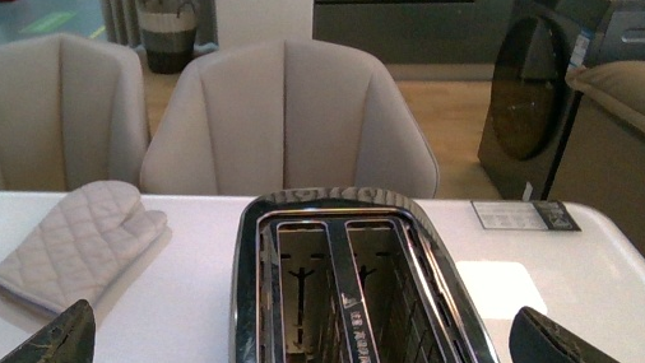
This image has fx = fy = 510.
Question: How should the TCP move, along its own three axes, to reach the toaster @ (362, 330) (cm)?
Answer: right: 5.3 cm / down: 14.6 cm / forward: 15.1 cm

